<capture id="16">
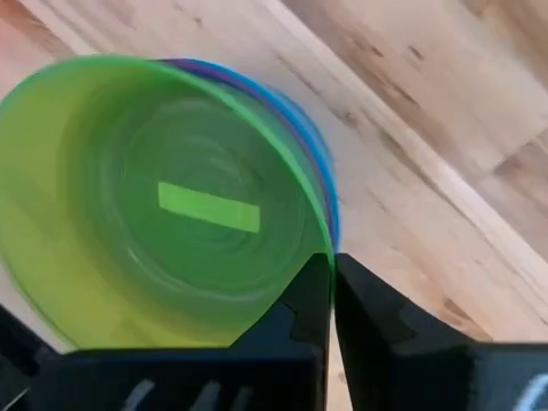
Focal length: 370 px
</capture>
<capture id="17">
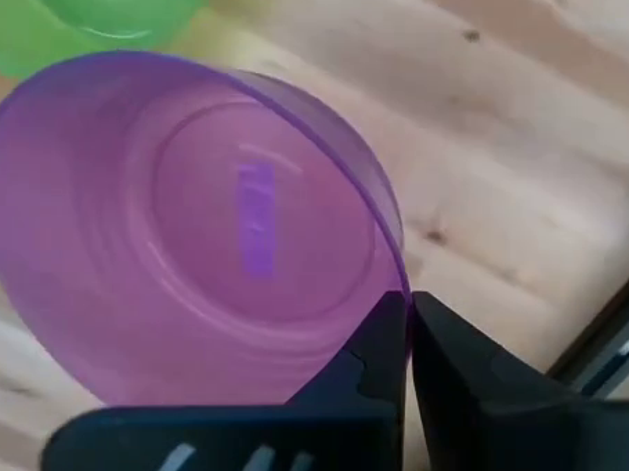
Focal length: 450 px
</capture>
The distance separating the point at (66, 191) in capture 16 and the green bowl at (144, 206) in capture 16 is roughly 2.7 centimetres.
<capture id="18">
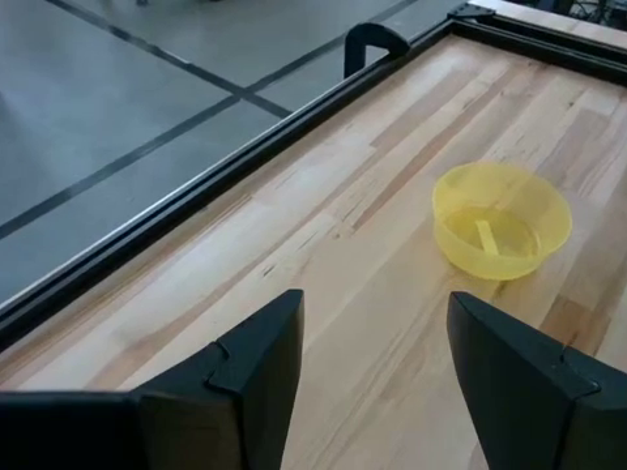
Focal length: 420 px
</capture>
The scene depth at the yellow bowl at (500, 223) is 39.5 centimetres.
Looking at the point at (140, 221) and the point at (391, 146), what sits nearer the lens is the point at (140, 221).
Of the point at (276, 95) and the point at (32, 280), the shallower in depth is the point at (32, 280).
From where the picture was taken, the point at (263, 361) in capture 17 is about 14.3 centimetres away.
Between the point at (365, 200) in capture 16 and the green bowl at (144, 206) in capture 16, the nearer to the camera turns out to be the green bowl at (144, 206) in capture 16.
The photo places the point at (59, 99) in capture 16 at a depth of 12.0 centimetres.
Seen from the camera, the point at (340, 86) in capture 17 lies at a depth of 20.0 centimetres.
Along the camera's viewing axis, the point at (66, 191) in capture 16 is 13.9 centimetres out.
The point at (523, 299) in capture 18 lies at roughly 34.4 centimetres from the camera.
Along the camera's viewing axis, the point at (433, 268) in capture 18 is 37.2 centimetres out.
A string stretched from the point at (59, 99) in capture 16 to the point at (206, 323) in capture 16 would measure 9.4 centimetres.
